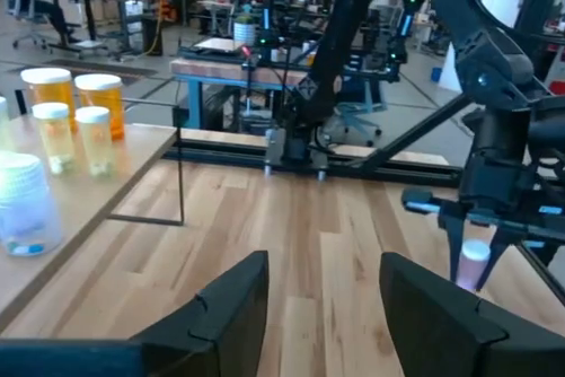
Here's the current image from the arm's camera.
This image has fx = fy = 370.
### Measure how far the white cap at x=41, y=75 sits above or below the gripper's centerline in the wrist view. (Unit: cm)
Shift 5.5 centimeters up to line up.

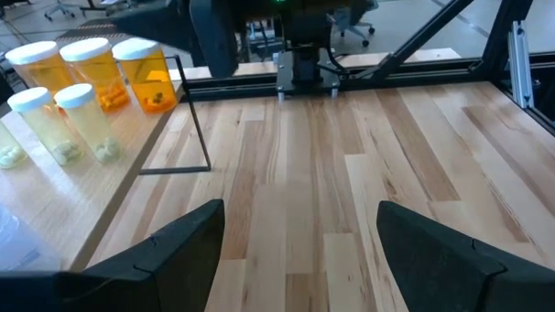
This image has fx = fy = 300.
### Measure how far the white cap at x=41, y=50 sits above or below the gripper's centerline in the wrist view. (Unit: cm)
Shift 6.1 centimeters up to line up.

